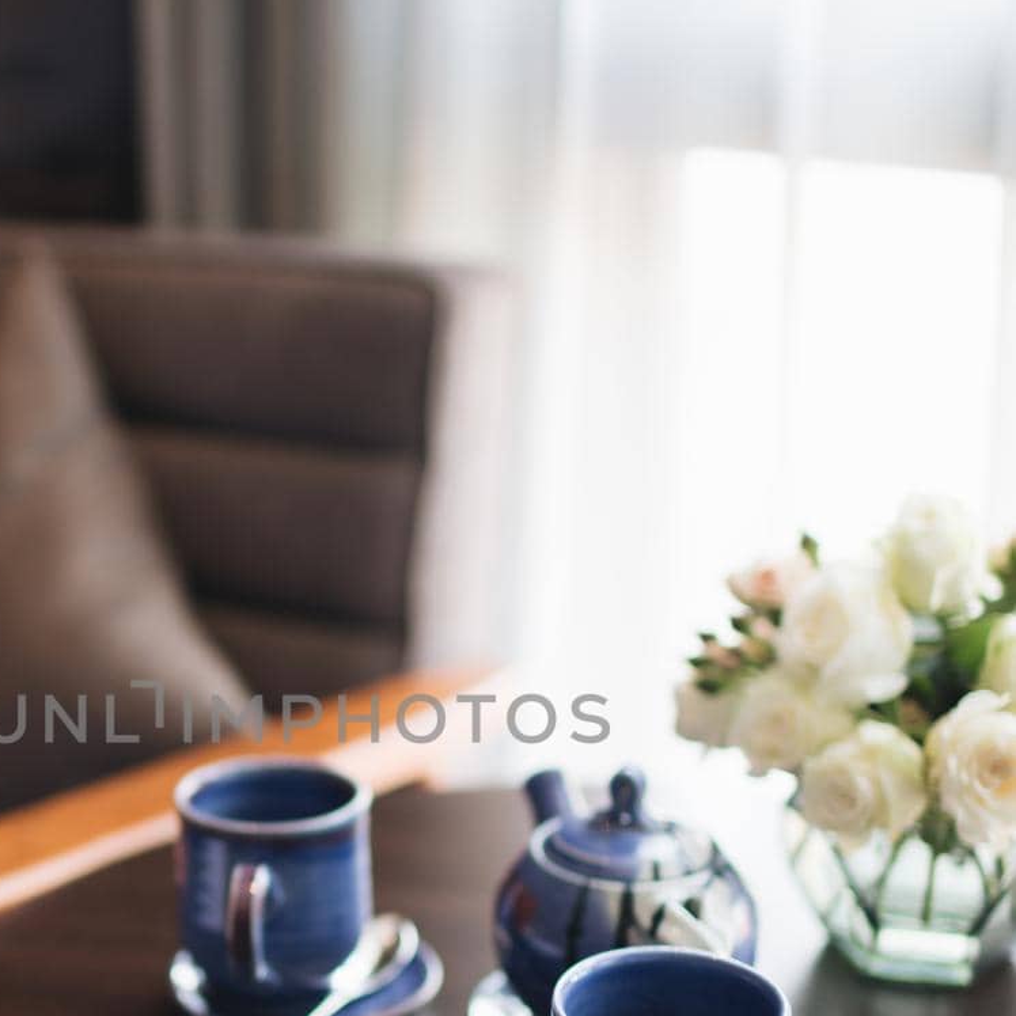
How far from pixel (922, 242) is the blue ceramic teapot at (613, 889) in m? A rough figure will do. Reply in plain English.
Roughly 0.8 m.

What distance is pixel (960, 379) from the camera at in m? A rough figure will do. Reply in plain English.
Roughly 2.1 m.

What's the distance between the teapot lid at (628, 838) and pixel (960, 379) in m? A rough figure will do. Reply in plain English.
0.8 m

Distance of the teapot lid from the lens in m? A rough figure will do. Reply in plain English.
Approximately 1.4 m.

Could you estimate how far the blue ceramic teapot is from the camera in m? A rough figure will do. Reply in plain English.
It's about 1.4 m away.

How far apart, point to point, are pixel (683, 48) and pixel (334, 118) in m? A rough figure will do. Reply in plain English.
The distance is about 0.4 m.

